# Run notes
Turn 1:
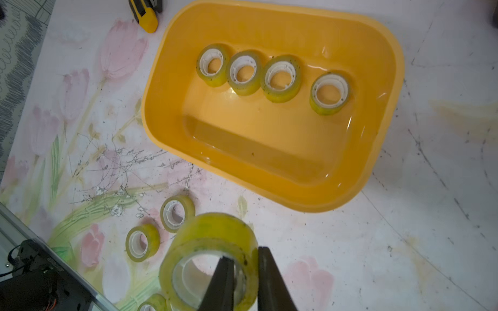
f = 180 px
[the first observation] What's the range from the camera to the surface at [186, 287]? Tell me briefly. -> About 0.093 m from the camera.
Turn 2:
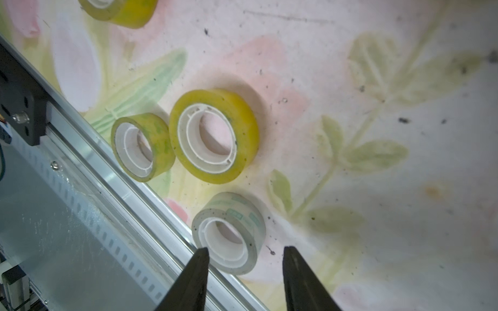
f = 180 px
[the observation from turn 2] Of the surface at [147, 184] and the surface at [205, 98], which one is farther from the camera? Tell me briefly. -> The surface at [147, 184], by depth.
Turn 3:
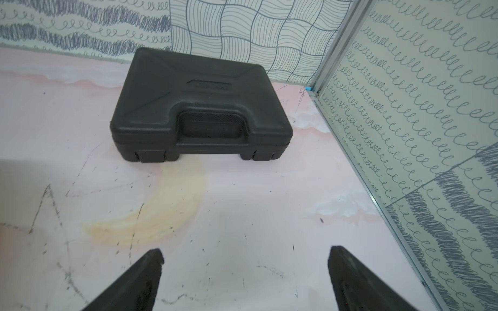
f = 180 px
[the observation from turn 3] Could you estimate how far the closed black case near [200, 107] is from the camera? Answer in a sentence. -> I'd say 0.257 m.
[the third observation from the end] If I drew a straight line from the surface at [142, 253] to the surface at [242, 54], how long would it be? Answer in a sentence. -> My estimate is 0.291 m.
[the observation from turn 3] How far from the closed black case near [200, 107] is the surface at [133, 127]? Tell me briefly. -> Somewhere around 0.089 m.
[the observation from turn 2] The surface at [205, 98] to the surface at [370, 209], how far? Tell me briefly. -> Approximately 0.097 m.
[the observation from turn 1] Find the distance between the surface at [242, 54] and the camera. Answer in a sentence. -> I'd estimate 0.232 m.
